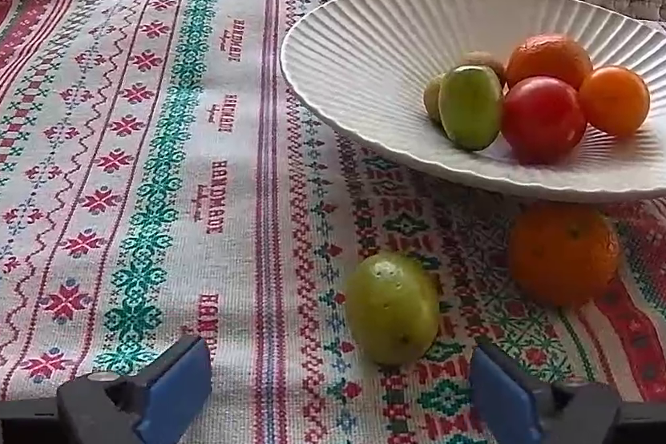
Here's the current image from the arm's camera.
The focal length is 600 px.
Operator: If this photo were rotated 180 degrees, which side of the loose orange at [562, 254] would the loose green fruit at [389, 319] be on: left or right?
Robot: Right
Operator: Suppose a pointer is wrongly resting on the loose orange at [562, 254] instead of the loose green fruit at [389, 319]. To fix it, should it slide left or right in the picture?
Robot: Left
